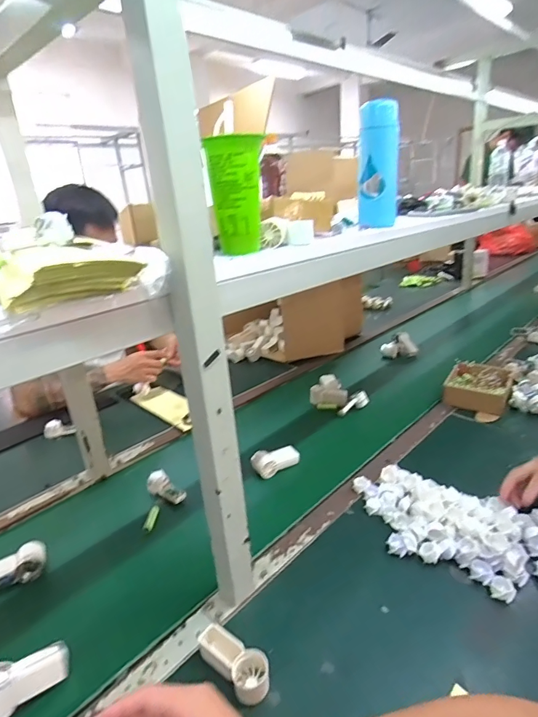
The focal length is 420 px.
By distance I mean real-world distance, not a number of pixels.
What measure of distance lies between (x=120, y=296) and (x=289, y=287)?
3.992ft

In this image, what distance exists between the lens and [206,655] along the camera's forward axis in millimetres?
500

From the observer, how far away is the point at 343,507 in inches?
29.46

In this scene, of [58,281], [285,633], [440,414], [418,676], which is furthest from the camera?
[440,414]

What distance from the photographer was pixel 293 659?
0.586 meters

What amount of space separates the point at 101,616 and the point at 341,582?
15.95 inches

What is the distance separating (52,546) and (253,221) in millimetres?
638

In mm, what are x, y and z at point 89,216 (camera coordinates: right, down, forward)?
(-469, -373, 1105)

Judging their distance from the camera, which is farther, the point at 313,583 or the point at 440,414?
the point at 440,414

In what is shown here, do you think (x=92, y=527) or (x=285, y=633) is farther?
(x=92, y=527)

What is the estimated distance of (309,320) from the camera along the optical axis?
132.7cm

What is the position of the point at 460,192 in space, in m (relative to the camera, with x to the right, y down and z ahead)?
(0.493, -0.426, 1.086)

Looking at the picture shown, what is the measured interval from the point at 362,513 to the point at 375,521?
29 millimetres

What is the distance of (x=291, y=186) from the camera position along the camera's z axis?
142.8 centimetres

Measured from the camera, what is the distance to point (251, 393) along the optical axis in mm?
1165

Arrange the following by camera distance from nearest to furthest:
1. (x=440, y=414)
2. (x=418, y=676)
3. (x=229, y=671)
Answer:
(x=229, y=671) → (x=418, y=676) → (x=440, y=414)

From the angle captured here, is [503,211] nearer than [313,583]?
No

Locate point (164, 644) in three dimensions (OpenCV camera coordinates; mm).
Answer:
(-133, 364, 536)

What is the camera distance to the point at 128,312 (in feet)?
1.428

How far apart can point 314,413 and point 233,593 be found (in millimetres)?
612

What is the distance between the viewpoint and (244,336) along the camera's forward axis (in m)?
1.496

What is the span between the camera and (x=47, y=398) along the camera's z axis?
3.600ft

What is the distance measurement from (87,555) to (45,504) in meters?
0.158
